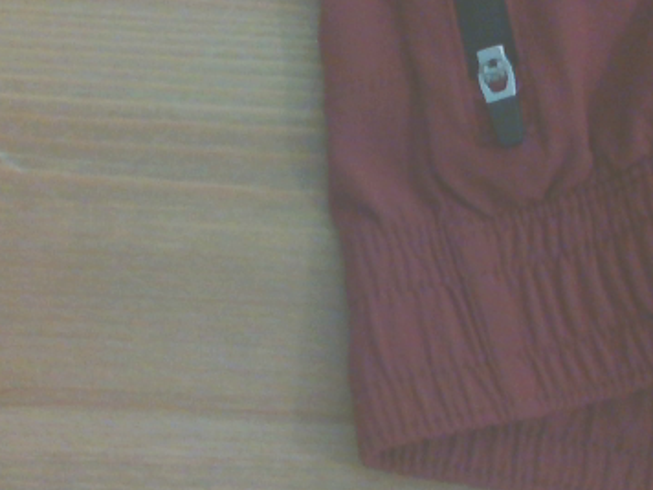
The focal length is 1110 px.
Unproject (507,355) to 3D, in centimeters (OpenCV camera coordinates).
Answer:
(3.6, 2.2, 22.3)

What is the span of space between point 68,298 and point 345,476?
72mm

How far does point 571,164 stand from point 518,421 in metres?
0.054

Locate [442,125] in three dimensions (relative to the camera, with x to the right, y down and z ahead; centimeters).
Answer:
(2.4, -2.5, 23.0)

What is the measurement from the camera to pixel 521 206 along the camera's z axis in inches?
9.02

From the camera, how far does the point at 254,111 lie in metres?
0.251

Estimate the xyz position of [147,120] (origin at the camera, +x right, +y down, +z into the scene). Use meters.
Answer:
(-0.040, -0.028, 0.250)

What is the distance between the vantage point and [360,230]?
0.773 feet

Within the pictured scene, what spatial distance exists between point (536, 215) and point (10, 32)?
0.125 m

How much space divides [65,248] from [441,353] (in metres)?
0.086

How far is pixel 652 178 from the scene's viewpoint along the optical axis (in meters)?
0.223

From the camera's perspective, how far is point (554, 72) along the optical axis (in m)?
0.228

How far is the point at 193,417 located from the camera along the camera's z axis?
0.785 feet

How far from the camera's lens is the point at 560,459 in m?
0.231

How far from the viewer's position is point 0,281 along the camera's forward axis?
0.243 meters

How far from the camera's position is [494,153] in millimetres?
229

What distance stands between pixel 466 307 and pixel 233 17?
86 millimetres

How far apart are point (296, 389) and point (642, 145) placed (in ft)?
0.288
